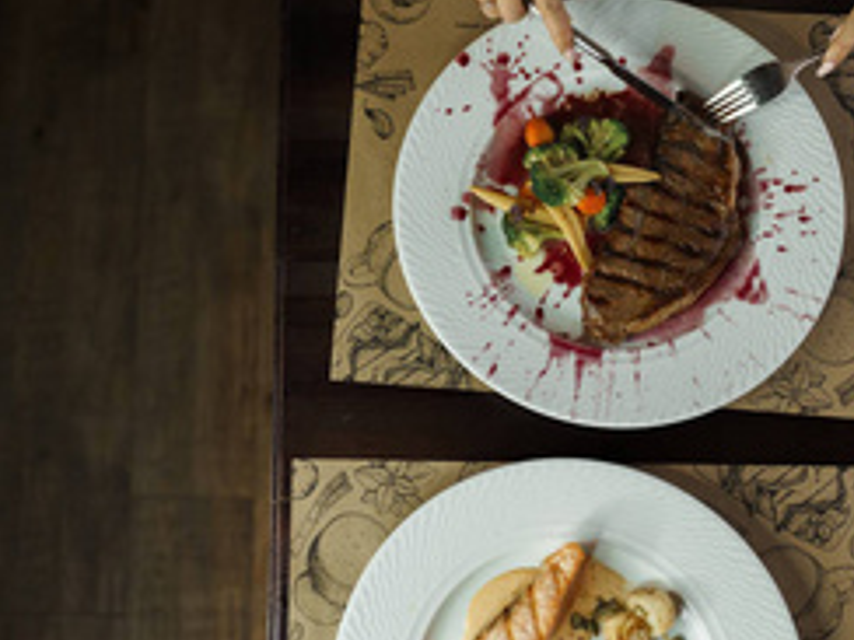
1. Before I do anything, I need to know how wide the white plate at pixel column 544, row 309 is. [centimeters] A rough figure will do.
30 centimeters.
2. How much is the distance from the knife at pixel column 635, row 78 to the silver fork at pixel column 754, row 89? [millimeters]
79 millimeters.
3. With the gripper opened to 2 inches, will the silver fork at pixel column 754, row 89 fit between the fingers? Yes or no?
Yes.
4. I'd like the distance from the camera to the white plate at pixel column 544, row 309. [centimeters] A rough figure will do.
101 centimeters.
